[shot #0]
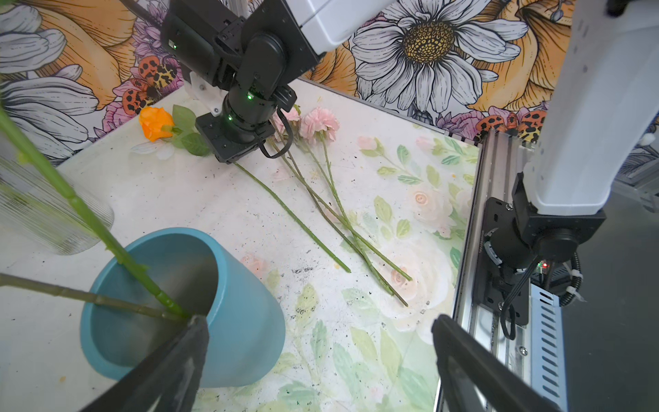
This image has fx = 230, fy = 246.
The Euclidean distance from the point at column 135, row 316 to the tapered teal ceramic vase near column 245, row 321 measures 6.2 cm.
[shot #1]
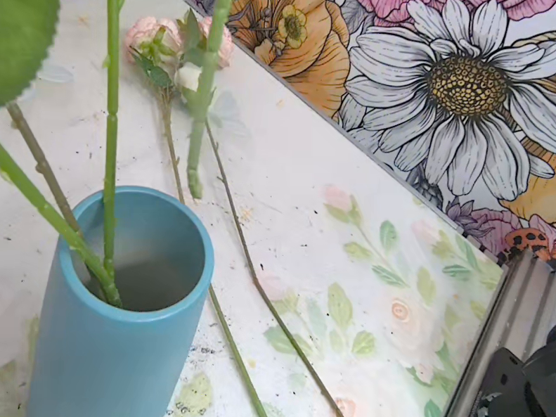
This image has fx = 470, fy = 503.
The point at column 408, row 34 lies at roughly 71.6 cm from the camera.
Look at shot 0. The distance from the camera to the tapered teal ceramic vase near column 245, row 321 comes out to 15.1 cm.
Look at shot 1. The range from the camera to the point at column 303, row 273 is 53.4 cm.
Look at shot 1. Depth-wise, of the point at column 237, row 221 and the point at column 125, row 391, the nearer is the point at column 125, row 391.
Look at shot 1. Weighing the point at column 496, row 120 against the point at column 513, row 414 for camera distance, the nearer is the point at column 513, row 414.
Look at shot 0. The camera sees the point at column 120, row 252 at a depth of 12.5 cm.
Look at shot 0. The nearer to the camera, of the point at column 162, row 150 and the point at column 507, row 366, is the point at column 507, row 366.
